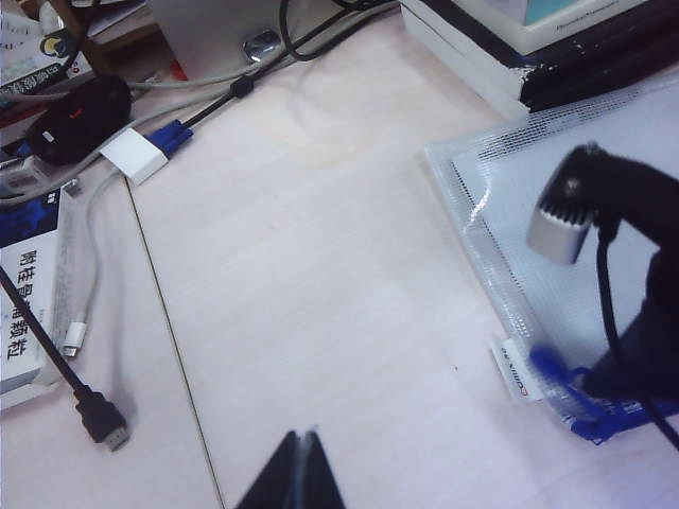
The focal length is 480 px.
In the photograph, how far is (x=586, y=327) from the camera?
0.299m

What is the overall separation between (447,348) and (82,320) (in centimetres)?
27.2

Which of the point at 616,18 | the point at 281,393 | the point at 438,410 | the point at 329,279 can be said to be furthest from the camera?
the point at 616,18

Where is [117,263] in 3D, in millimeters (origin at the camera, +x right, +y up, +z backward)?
(-191, -6, -399)

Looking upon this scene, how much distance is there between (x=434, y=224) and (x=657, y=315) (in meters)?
0.172

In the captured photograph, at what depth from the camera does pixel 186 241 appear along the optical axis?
1.311ft

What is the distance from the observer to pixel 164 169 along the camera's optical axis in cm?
45.5

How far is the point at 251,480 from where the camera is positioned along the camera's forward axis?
28.5cm

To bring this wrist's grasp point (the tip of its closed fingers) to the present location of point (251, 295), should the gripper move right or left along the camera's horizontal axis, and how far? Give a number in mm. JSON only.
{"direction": "left", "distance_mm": 63}

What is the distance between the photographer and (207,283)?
0.371 metres

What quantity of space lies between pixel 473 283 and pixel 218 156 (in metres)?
0.267

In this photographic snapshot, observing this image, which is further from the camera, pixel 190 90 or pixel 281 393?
pixel 190 90

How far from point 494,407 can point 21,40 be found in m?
0.569

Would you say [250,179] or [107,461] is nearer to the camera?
[107,461]

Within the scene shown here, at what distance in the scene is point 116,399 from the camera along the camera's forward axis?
33.0cm

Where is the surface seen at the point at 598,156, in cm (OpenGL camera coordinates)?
(11.1, 4.4, -21.4)

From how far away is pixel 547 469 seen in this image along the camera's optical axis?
260 millimetres

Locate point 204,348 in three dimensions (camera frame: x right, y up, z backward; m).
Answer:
(-0.102, -0.065, -0.340)

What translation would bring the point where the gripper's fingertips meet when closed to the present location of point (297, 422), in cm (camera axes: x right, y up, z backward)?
(-2.2, -6.5, -20.4)

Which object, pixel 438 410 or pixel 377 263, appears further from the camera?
pixel 377 263

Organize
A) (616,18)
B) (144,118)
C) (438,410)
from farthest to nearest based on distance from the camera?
(144,118) > (616,18) > (438,410)

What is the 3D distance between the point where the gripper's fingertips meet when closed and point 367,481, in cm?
20.0

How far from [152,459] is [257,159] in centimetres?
25.9

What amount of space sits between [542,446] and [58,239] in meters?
0.386

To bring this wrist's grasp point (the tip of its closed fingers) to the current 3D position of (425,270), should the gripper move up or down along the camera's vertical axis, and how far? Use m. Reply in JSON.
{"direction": "up", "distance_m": 0.027}

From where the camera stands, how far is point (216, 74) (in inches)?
20.53

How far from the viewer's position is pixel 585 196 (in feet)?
0.686
